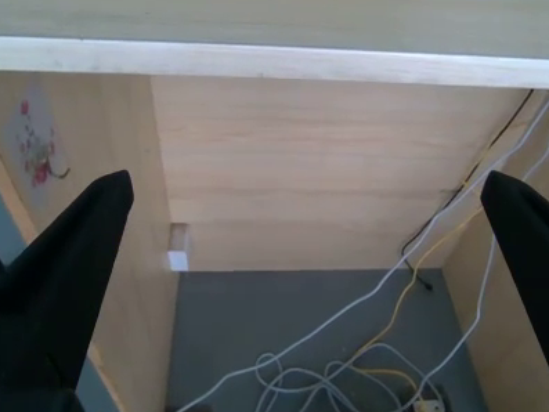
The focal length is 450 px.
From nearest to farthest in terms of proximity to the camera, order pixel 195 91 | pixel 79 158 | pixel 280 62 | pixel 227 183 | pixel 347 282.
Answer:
pixel 280 62, pixel 79 158, pixel 195 91, pixel 227 183, pixel 347 282

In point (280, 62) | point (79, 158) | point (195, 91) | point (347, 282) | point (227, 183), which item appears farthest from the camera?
point (347, 282)

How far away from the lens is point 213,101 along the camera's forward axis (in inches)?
33.67

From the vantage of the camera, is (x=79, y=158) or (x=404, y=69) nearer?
(x=404, y=69)

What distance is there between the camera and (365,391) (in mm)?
1095

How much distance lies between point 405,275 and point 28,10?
1.207 metres

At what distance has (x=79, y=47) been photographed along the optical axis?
210 mm

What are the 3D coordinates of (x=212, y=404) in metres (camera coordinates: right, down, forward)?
(-0.142, 0.454, 1.054)

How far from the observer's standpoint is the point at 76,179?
44.3cm

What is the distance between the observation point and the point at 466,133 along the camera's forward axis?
37.43 inches

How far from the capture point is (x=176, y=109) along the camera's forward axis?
861mm

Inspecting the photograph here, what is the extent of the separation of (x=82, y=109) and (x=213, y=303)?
824 millimetres

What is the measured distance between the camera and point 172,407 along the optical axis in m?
1.043

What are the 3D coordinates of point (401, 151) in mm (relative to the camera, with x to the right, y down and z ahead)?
(270, -115, 978)

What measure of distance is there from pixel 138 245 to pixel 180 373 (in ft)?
1.563

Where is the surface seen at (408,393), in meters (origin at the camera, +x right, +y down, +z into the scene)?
(0.320, 0.448, 1.099)

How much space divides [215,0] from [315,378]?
3.316 ft

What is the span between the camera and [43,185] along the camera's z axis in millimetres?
357

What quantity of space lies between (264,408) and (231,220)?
1.440 ft

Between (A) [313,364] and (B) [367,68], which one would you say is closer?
(B) [367,68]

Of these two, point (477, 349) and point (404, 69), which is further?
point (477, 349)

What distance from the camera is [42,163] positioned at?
13.99 inches

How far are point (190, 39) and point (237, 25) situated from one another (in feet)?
0.096
